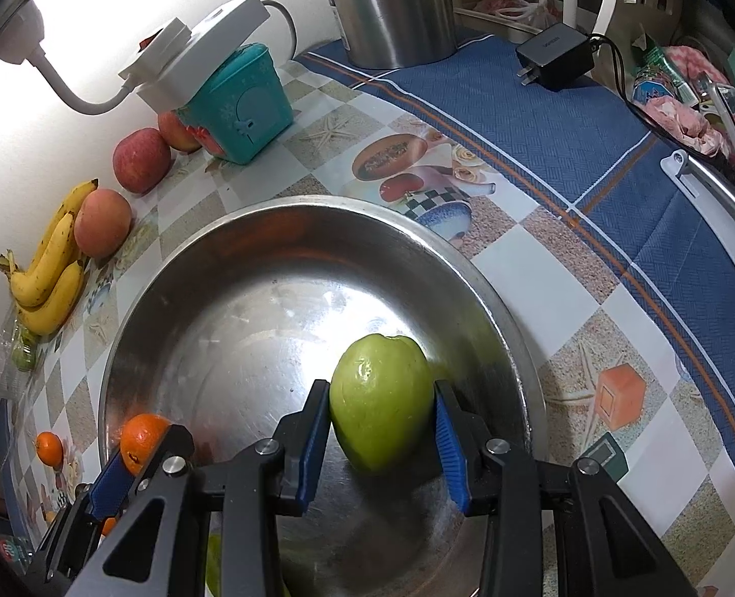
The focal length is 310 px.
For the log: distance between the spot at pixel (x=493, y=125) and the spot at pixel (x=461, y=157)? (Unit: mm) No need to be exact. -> 48
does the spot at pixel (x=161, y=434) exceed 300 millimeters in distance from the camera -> no
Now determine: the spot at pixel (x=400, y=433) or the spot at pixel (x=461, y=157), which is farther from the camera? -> spot at pixel (x=461, y=157)
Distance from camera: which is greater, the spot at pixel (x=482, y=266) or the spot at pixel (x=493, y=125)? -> spot at pixel (x=493, y=125)
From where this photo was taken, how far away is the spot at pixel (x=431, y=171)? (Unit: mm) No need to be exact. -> 178
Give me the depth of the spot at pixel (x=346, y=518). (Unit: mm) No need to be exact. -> 115
